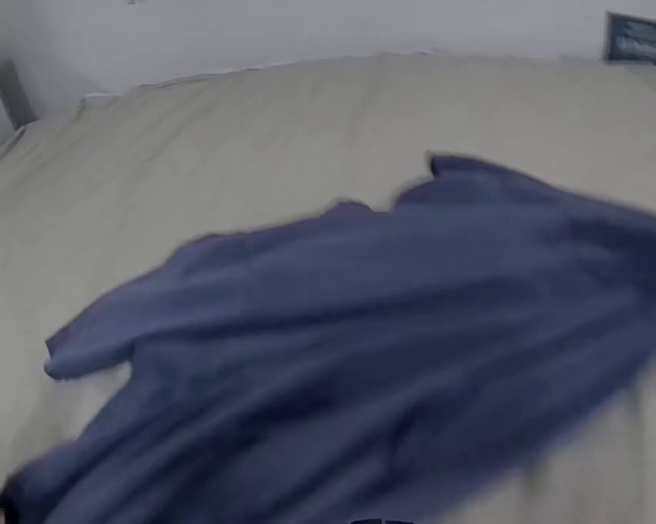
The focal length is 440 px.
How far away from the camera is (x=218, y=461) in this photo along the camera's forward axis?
22.0 centimetres

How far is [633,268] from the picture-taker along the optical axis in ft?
0.902

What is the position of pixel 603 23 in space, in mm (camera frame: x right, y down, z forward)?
(607, -591, 805)

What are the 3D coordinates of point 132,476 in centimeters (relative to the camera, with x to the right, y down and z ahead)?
(-11.5, 11.6, 21.5)

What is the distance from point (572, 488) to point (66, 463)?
300 millimetres

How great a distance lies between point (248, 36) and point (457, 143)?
82.0 cm

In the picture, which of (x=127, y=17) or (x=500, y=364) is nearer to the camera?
(x=500, y=364)

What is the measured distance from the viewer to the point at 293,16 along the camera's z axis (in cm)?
100.9

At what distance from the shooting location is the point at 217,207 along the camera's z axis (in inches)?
18.05

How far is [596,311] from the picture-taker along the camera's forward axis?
254 millimetres

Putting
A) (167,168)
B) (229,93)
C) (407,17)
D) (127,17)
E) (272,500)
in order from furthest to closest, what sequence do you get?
(127,17) → (407,17) → (229,93) → (167,168) → (272,500)

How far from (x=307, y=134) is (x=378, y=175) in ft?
0.535

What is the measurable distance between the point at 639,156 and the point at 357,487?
47.8 cm

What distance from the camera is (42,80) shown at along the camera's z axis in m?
1.290

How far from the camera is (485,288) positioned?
0.277 metres

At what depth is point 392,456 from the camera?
210 mm

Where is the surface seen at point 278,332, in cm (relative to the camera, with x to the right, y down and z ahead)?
(-3.2, 4.4, 27.4)

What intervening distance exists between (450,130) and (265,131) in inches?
9.98

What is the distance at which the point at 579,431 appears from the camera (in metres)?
0.208

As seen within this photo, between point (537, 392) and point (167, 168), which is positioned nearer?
point (537, 392)

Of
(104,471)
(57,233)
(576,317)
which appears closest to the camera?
(104,471)

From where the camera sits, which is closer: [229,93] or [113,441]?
[113,441]

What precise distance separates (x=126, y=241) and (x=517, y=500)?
1.413 ft
